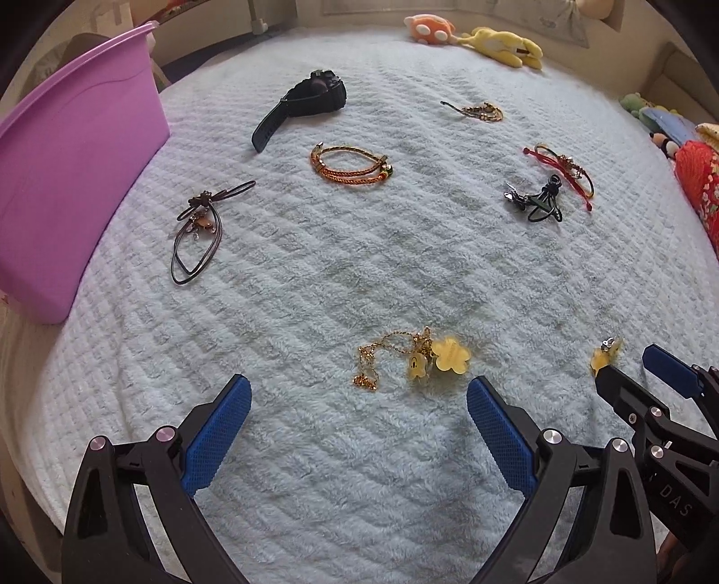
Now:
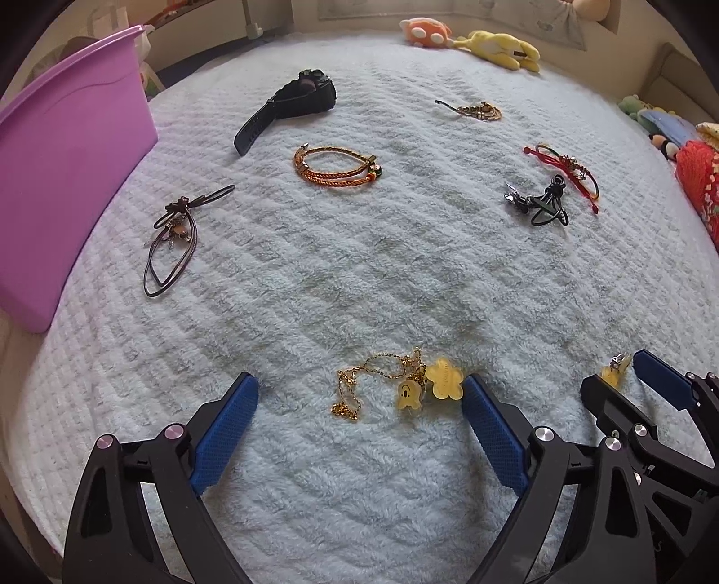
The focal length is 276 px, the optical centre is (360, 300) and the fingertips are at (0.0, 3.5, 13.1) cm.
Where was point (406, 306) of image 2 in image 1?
[417, 291]
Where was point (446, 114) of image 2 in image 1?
[451, 114]
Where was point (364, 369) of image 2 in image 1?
[381, 345]
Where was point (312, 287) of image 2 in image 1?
[334, 274]
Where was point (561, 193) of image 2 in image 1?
[556, 192]
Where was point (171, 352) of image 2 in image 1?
[202, 334]
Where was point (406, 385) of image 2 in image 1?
[414, 357]
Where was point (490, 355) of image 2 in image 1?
[494, 330]
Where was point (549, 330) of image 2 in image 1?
[543, 313]
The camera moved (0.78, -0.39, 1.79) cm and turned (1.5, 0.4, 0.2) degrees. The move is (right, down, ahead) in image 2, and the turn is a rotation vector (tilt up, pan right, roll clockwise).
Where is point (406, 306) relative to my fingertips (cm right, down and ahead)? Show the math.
Match in image 1: (417, 291)
Lens distortion: small
Corrected for the turn = (417, 291) rotated by (-1.5, -0.4, -0.2) degrees = (415, 298)
Shift in x = 415 - 406 = 9 px, too small to triangulate
Estimated depth ~ 12.6 cm
Right of the camera = (x - centre x) * depth / focal length = (406 - 360) * 12.6 / 276 = 2.1 cm
Down from the camera = (y - centre y) * depth / focal length = (306 - 300) * 12.6 / 276 = 0.3 cm
Offset = (right, down, depth) - fingertips = (2.1, 0.3, 12.6) - (0.0, 3.5, 13.1) = (2.1, -3.2, -0.5) cm
Would the fingertips close on that exact spot? no
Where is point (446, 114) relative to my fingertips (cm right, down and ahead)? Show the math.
Match in image 1: (451, 114)
Lens distortion: too large to triangulate
Estimated depth ~ 22.5 cm
Right of the camera ~ 8.9 cm
Down from the camera ~ -19.0 cm
Offset = (right, down, depth) - fingertips = (8.9, -19.0, 22.5) - (0.0, 3.5, 13.1) = (8.9, -22.5, 9.4) cm
Would the fingertips close on that exact spot? no
